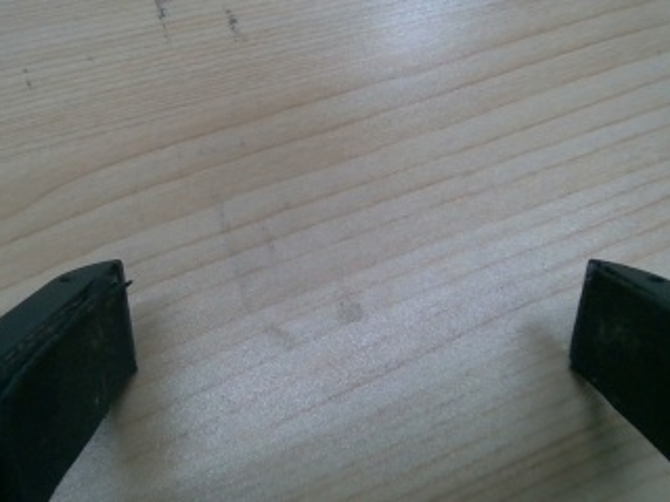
> Point (84,183) is how far from the camera? (Unit: centimetres)
Around 11.3 cm.
> Distance of point (574,164) relative to point (76,40)? (Unit: centimetres)
Somewhere around 15.1 cm.
> Tell me whether point (511,362) is closer to the camera than point (65,440). Return a boolean.
false
> What's the depth of point (109,289) in this frame? (Unit: centimetres)
It's about 7.5 cm away.
> which one closer to camera, point (346,329) or point (574,164)?
Point (346,329) is nearer the lens.
> What's the depth to point (76,40)? (Unit: centimetres)
Depth: 13.6 cm.
> how far is point (109,289) from point (346,329) in real life
(Unit: centimetres)
Best guess: 5.0 cm.
